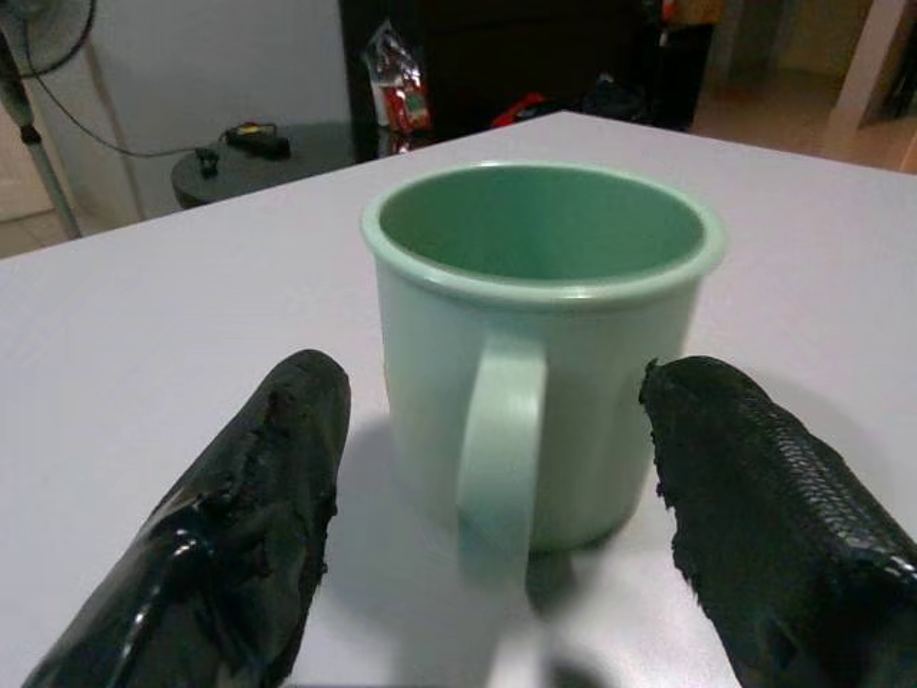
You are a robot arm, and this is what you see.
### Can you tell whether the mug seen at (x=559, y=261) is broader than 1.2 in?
Yes

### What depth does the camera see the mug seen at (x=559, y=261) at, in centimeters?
19 cm

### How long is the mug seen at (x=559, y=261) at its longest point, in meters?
0.11 m

